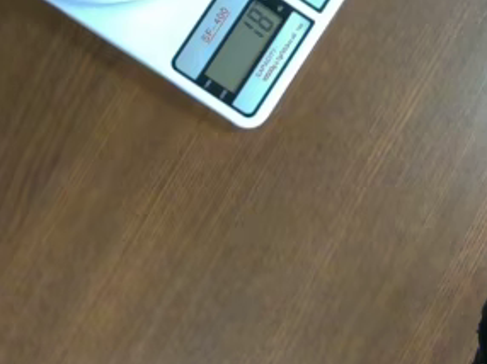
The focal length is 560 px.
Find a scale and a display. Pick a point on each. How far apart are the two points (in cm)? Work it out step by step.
Scale: at (215, 9), depth: about 31.4 cm
Display: at (249, 38), depth: about 31.5 cm
Gap across the image: about 2.5 cm
Depth gap = 31.5 - 31.4 = 0.1 cm
Distance = sqrt(gap across the image^2 + depth gap^2) = sqrt(2.5^2 + 0.1^2) = 2.5 cm
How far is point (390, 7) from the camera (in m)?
0.334
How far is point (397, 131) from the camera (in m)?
0.326
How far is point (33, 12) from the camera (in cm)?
33.9
